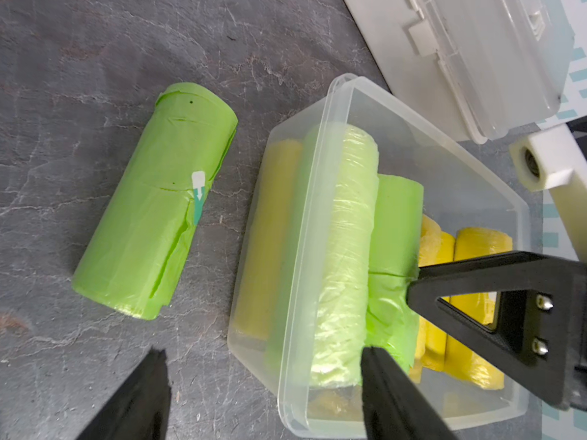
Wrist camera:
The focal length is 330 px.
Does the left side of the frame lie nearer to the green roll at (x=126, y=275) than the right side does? yes
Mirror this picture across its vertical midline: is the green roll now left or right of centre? right
